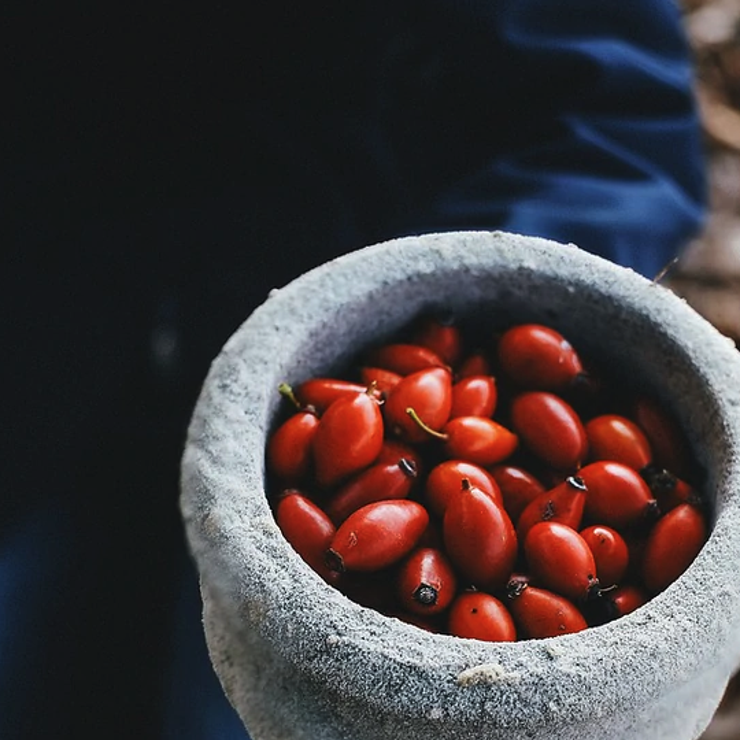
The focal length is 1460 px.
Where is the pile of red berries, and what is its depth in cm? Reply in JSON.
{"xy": [484, 485], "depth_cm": 29.0}
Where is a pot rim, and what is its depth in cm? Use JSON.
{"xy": [443, 657], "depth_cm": 26.5}
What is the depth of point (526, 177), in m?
0.376
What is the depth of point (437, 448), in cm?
30.5
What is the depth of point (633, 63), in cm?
38.2
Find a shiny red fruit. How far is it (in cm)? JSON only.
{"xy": [478, 539], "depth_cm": 28.4}
